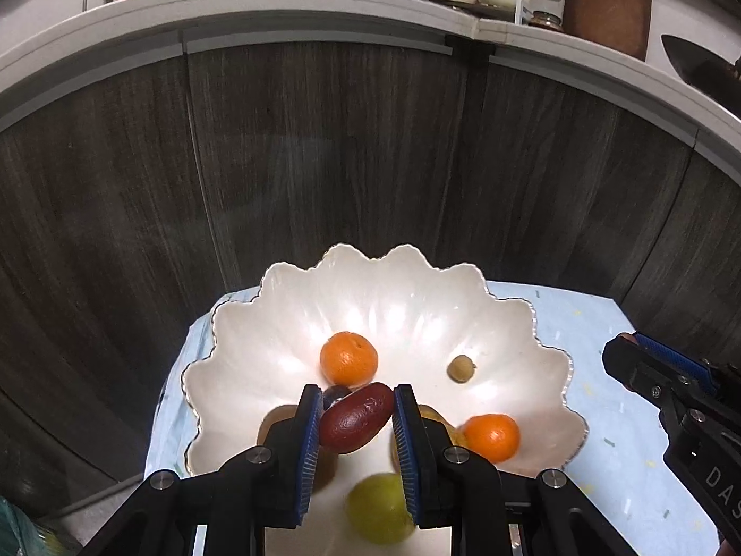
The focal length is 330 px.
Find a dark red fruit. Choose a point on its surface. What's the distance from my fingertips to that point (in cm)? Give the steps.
Where the fingertips would meet: at (355, 396), depth ≈ 13.1 cm
Dark red fruit: at (356, 424), depth ≈ 11.2 cm
Ahead = object depth - fingertip depth = 11.2 - 13.1 = -1.9 cm
Right of the fingertips ≈ 0.0 cm
Down from the fingertips ≈ 0.6 cm
Straight-line distance = √(ahead² + right² + down²) = √((-1.9)² + 0.0² + 0.6²) = 2.0 cm
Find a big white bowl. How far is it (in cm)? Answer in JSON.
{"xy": [499, 322], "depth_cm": 27.3}
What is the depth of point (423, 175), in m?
0.526
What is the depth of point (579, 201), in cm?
38.2
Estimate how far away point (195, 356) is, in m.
0.278
